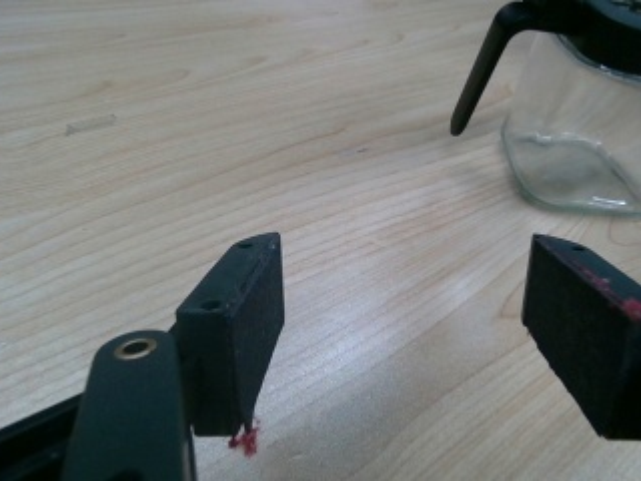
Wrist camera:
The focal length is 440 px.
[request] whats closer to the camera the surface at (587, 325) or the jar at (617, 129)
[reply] surface at (587, 325)
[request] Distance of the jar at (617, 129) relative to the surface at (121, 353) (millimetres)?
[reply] 186
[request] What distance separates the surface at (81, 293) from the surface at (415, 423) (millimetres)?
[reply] 114
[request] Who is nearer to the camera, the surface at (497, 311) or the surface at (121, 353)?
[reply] surface at (121, 353)
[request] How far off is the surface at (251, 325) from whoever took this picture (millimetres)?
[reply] 81
